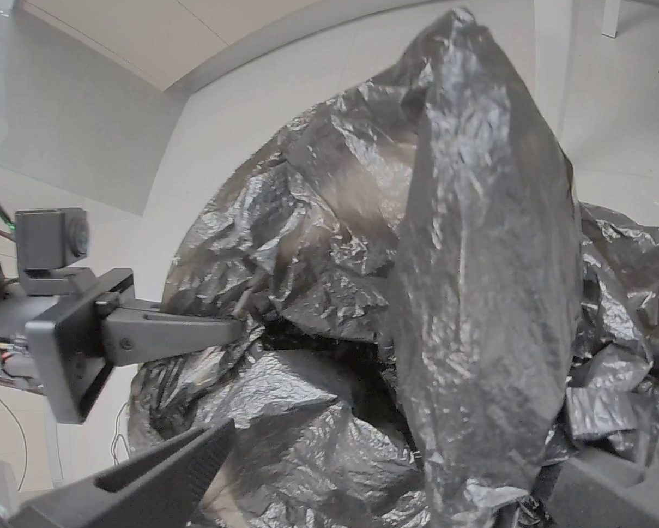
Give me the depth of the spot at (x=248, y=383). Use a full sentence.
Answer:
The depth of the spot at (x=248, y=383) is 0.141 meters.
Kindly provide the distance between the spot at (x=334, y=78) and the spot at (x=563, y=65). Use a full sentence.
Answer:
The distance from the spot at (x=334, y=78) to the spot at (x=563, y=65) is 0.527 meters.
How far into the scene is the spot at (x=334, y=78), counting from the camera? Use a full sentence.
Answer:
The distance from the camera to the spot at (x=334, y=78) is 0.564 meters.
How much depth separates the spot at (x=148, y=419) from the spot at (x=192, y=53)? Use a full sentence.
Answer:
The distance from the camera to the spot at (x=192, y=53) exceeds that to the spot at (x=148, y=419) by 0.585 meters.
